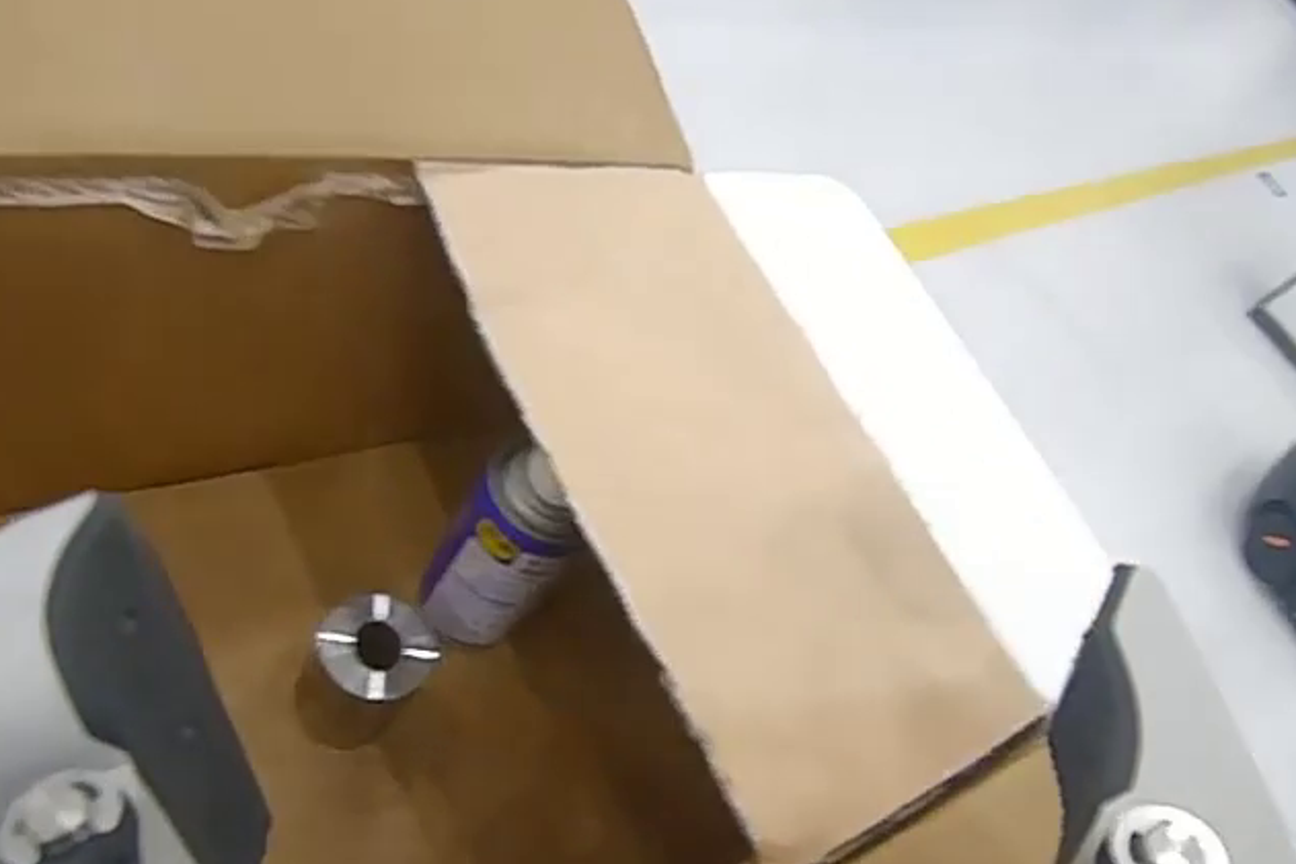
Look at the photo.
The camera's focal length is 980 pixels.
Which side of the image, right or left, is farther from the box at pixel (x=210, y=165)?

right

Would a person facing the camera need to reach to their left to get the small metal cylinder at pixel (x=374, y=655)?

no

